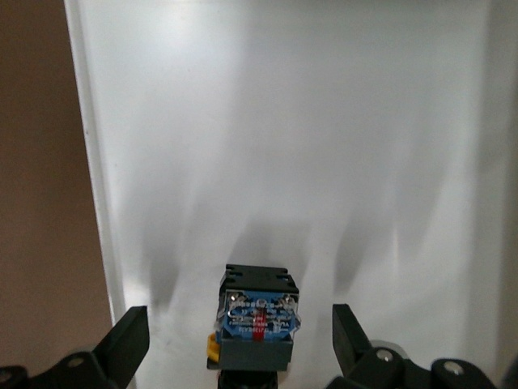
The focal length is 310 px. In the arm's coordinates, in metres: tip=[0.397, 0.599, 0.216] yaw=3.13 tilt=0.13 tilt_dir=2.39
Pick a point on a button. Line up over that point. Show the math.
Button: at (257, 318)
Where the gripper would land: (240, 309)
Error right in the picture ≈ 0.007 m
Error up in the picture ≈ 0.013 m, after correcting for the viewing angle (in raw pixels, the point is below the landing spot)
Picture right, in the arm's axes = (cos(yaw), sin(yaw)) = (cos(3.13), sin(3.13)) = (-1.000, 0.012)
Picture up, in the arm's axes = (-sin(yaw), cos(yaw)) = (-0.012, -1.000)
Move = error right × picture right + error up × picture up = 0.007 × (-1.000, 0.012) + 0.013 × (-0.012, -1.000) = (-0.007, -0.013) m
New position = tip + move = (0.397, 0.599) + (-0.007, -0.013) = (0.390, 0.586) m
Length of the move = √((-0.007)² + (-0.013)²) = 0.015 m
Lined up already (within 0.02 m)? 0.015 < 0.02, so yes
